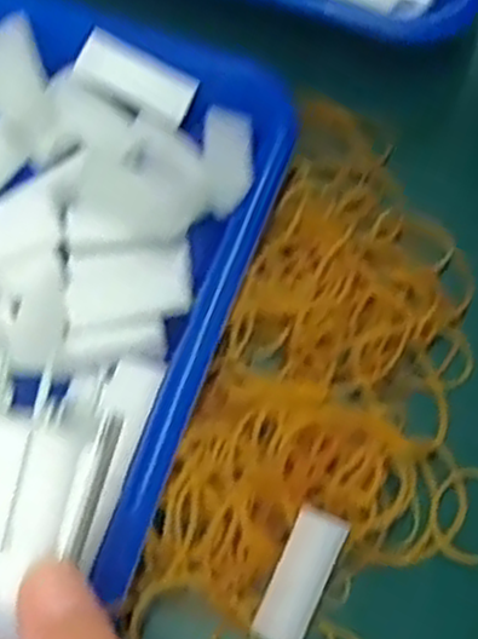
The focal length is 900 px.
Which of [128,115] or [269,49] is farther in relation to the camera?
[269,49]

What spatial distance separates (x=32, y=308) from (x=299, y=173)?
0.114m

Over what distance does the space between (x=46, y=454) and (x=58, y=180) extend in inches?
5.87

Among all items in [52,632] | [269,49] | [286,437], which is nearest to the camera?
[52,632]

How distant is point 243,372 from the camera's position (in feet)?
1.066

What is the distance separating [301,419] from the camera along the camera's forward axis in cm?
31.0

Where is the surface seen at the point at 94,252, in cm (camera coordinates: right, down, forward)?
(-5.4, -2.5, 33.9)

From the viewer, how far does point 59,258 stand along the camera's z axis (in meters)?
0.339

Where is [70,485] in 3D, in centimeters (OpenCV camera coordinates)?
(-4.2, 4.2, 22.2)

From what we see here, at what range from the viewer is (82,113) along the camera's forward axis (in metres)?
0.357

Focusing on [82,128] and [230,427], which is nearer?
[230,427]

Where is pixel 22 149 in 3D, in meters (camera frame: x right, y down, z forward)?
(-0.085, -0.066, 0.360)

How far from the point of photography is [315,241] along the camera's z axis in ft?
1.148

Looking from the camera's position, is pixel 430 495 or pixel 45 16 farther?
pixel 45 16

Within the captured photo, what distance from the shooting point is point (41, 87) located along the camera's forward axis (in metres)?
0.356

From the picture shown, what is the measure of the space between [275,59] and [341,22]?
3.5 centimetres

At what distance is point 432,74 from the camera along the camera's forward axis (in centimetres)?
39.6

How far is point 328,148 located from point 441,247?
0.061m

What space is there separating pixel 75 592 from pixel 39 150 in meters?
0.203

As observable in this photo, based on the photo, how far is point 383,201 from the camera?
0.371 m

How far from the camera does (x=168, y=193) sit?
0.343m

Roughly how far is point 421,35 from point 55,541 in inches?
10.25

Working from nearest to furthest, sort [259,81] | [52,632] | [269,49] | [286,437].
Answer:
[52,632]
[286,437]
[259,81]
[269,49]
